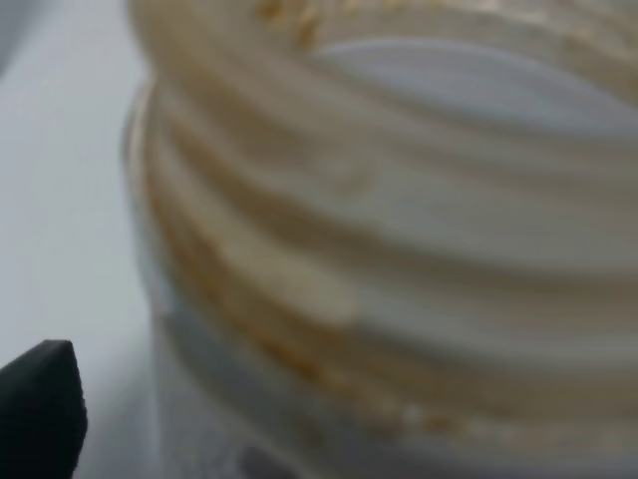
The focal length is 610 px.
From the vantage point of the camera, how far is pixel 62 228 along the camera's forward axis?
0.167 m

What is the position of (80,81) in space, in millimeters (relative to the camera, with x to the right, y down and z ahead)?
(-85, -56, 216)

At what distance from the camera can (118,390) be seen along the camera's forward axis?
138 millimetres

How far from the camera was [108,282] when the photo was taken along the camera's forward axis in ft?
0.513

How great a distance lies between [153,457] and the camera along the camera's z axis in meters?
0.130

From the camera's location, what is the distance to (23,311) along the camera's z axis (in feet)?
0.482

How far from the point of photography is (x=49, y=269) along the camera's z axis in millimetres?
156

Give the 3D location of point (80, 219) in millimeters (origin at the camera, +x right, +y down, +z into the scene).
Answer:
(-67, -6, 170)

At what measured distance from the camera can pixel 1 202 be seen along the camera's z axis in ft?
0.560

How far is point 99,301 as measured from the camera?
15.2 centimetres

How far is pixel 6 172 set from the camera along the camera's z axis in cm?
17.9

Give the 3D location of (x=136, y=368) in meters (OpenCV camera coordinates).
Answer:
(-0.043, 0.030, 0.143)
